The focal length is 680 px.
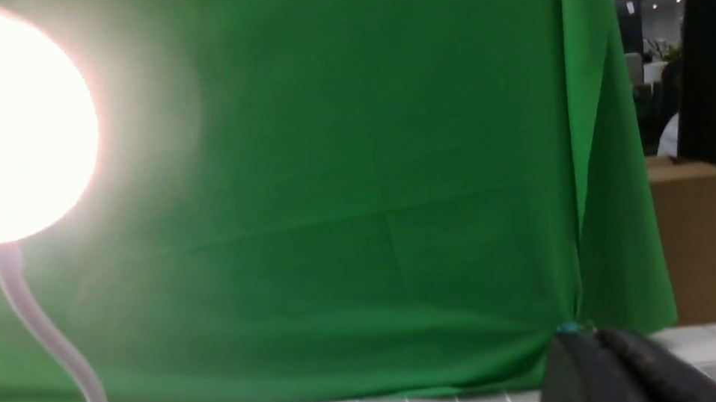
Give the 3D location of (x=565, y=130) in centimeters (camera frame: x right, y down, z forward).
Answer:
(19.3, -6.6, 63.8)

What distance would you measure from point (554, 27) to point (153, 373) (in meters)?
0.51

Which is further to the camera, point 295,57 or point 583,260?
point 583,260

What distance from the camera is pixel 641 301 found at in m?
0.70

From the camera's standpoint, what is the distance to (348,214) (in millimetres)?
653

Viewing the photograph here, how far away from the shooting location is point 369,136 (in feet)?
2.08

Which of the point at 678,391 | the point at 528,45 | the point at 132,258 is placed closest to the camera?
the point at 678,391

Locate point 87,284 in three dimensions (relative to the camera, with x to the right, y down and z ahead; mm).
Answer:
(-270, 84, 675)

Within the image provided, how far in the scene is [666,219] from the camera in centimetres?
75.8

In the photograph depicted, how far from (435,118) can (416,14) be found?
0.10 meters

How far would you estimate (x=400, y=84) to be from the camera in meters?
0.62

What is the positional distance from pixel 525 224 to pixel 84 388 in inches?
17.69

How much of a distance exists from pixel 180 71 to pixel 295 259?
8.22 inches

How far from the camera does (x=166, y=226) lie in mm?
657

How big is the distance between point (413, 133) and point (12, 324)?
0.45 m

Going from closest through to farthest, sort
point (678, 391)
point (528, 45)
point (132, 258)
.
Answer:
point (678, 391), point (528, 45), point (132, 258)

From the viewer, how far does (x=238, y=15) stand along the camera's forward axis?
60.5cm

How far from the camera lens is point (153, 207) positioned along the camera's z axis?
65.3cm

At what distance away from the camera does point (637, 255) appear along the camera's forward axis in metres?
0.69

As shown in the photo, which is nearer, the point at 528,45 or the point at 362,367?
the point at 528,45

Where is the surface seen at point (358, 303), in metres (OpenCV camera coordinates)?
(0.001, 0.103, 0.677)

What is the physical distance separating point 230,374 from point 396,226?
8.96 inches

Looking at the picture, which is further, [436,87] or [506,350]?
[506,350]
